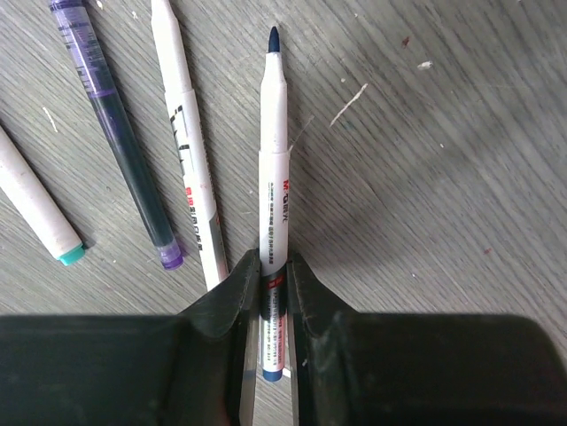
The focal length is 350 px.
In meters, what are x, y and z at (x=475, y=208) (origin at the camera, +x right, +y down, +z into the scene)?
(0.070, -0.003, 0.123)

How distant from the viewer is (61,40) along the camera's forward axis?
0.387 ft

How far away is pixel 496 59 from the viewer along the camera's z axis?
0.324 ft

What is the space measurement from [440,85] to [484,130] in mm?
21

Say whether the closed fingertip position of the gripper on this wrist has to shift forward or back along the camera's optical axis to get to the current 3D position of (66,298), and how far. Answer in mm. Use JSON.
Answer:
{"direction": "forward", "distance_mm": 45}

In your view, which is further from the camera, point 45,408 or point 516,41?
point 516,41

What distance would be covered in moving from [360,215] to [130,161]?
0.292ft

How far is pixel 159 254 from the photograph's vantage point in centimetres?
15.2

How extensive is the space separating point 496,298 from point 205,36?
0.149m

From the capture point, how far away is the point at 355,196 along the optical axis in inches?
5.10

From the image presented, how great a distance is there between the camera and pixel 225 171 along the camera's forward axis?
0.438 ft

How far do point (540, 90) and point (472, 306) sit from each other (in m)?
0.088

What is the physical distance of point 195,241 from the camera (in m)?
0.155

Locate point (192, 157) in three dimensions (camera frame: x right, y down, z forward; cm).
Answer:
(-3.0, -2.1, 12.2)

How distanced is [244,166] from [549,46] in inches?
3.89

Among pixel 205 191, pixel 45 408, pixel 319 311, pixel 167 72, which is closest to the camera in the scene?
pixel 45 408

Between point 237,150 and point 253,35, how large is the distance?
0.039 metres

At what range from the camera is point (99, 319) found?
0.034m

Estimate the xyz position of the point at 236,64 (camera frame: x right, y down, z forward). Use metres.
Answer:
(-0.013, -0.049, 0.112)

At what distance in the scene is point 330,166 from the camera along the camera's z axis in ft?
0.409

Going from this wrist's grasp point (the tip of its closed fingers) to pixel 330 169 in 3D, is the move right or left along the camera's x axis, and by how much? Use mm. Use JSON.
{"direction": "right", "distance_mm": 21}

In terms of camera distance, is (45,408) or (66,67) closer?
(45,408)

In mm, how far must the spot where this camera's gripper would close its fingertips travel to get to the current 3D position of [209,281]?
31

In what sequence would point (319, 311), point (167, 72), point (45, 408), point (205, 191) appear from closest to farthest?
point (45, 408), point (319, 311), point (167, 72), point (205, 191)

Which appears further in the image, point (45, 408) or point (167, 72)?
point (167, 72)

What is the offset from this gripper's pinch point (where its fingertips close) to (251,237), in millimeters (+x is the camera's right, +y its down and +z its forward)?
(-10, -9, -1)

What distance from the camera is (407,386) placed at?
0.098ft
